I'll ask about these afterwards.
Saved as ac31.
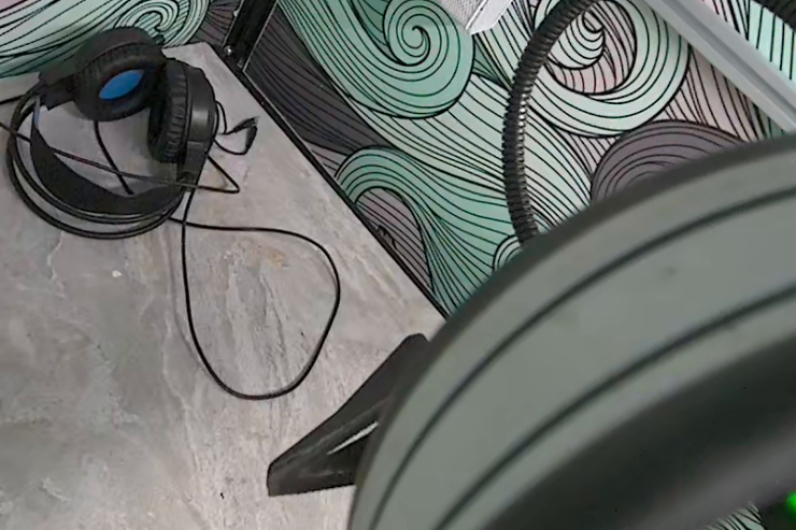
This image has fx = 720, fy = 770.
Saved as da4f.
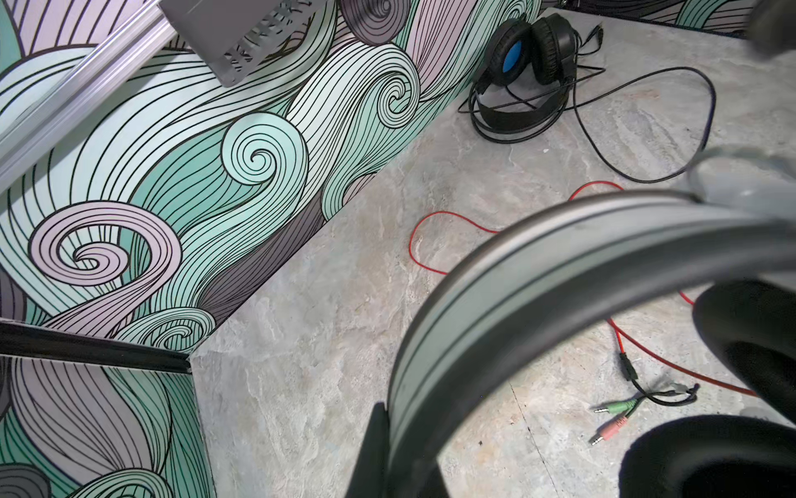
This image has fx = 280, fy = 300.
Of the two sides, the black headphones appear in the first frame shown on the left.
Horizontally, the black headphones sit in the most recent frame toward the right.
